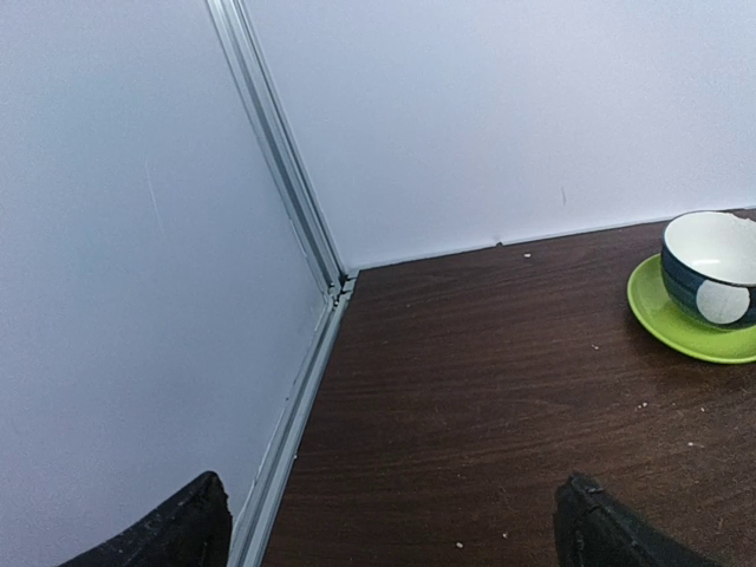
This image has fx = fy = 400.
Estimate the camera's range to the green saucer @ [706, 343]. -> 23.3 cm.
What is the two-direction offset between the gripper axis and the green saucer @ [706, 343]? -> Right: 23.9 cm, down: 4.2 cm.
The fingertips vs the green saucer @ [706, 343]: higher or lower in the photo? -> Lower.
